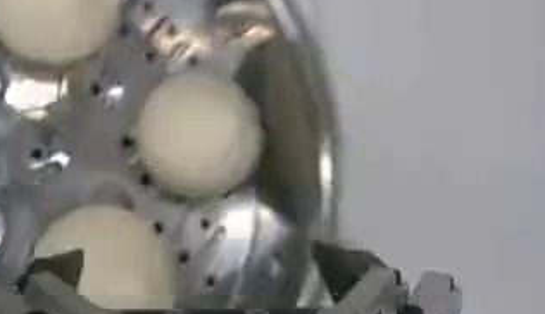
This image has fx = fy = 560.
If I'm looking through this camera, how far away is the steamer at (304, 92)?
roughly 0.310 m
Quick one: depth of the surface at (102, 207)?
roughly 0.276 m
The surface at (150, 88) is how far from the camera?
roughly 0.328 m
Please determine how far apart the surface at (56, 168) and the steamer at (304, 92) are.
roughly 0.139 m
